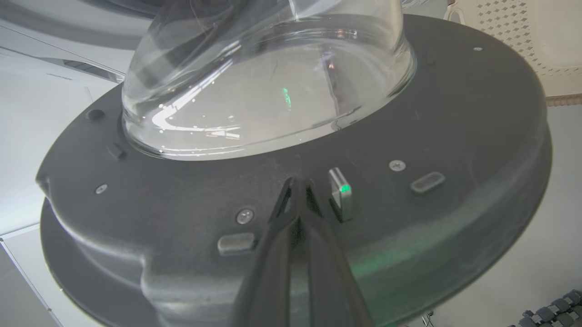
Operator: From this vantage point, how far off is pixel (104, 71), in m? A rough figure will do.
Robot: 0.31m
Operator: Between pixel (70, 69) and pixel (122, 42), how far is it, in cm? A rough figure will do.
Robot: 8cm
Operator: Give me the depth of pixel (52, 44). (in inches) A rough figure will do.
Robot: 9in
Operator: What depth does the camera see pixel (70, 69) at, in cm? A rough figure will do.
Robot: 28cm
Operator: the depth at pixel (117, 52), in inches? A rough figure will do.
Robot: 11in
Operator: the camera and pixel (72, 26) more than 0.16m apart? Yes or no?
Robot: yes
